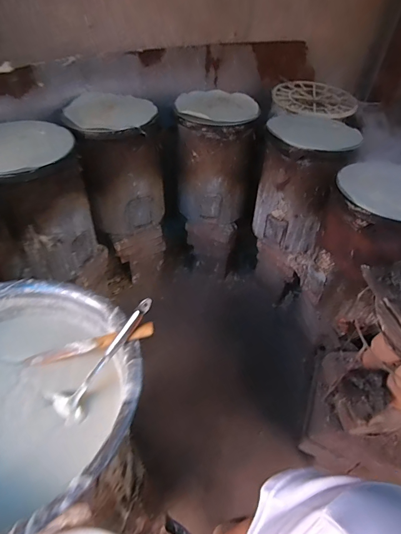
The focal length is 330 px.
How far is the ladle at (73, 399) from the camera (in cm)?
71.6
